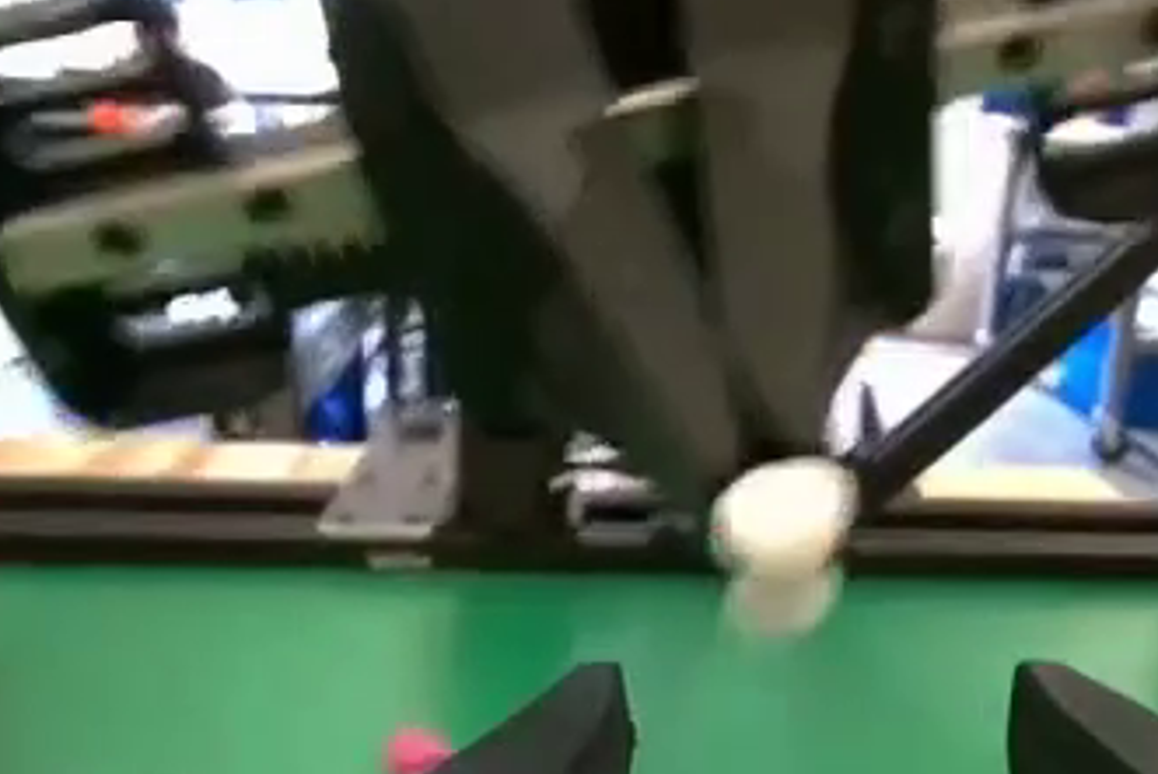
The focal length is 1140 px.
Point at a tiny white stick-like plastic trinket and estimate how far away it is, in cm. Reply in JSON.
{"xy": [778, 537], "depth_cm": 10.6}
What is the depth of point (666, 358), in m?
0.12
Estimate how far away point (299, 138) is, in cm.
15.7
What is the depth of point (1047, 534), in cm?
58.2
